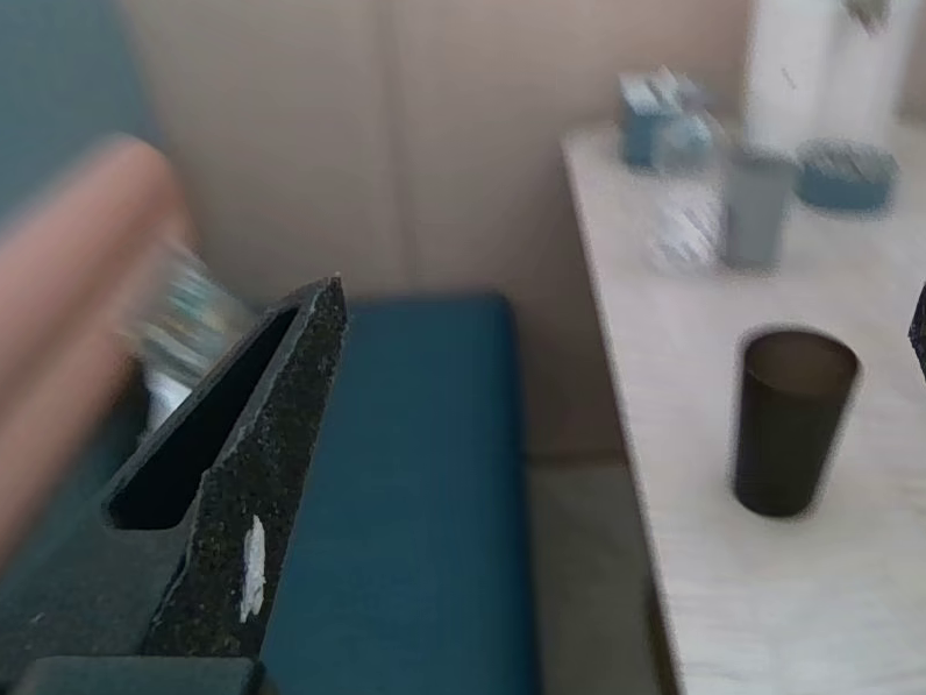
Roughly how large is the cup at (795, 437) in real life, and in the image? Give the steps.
Physical size ≈ 12.4 cm
Edges: (791, 517), (802, 330)
Size in the image = sqrt((802 - 791)^2 + (517 - 330)^2) = 187 px
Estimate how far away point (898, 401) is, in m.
0.621
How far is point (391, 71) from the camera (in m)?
1.151
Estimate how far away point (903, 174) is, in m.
1.049
